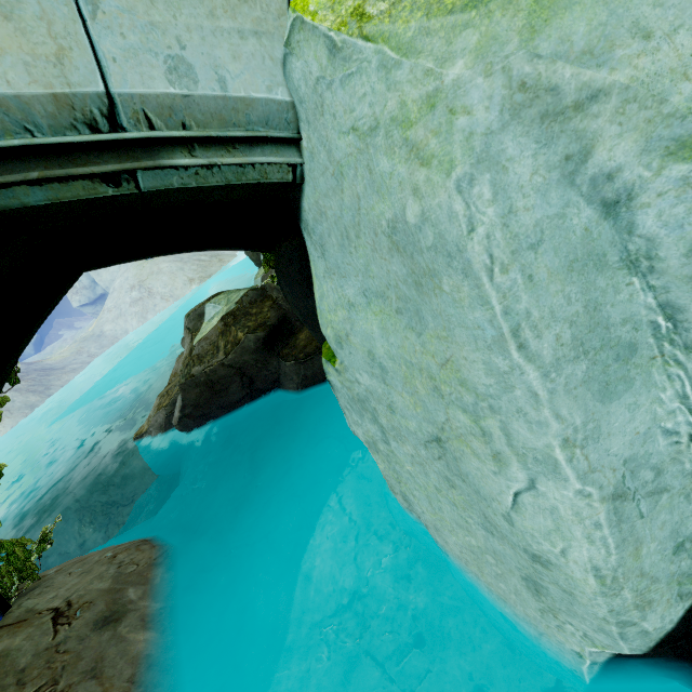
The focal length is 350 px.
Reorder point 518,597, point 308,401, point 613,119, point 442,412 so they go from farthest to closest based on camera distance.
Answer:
point 308,401, point 518,597, point 442,412, point 613,119

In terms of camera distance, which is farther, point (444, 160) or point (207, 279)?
point (207, 279)

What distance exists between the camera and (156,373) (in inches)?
1366

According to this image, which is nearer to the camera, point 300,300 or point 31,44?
point 31,44

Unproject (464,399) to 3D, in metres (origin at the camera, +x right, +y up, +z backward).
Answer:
(0.54, -0.25, -1.59)

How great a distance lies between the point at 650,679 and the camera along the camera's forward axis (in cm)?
217

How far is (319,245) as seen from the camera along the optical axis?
2.12 meters

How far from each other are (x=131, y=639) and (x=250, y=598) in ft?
4.41

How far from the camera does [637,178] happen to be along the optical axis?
106 cm

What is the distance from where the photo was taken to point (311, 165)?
1.69 meters

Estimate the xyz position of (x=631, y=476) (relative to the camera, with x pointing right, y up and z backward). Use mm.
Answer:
(1207, -550, -1460)

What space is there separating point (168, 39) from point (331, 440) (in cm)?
545

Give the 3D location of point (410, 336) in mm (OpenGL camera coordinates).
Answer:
(329, 47, -1769)

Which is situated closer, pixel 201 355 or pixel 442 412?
pixel 442 412

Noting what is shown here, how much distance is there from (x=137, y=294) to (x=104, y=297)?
15.0 metres

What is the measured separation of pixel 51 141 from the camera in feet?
3.94

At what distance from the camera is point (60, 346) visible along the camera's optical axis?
194ft

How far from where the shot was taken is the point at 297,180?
1.80m

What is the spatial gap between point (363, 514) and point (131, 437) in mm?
28585

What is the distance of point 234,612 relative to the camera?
14.1ft

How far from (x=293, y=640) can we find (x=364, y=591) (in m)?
0.93

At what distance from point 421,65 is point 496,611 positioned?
3.67m

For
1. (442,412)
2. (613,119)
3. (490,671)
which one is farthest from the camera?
(490,671)
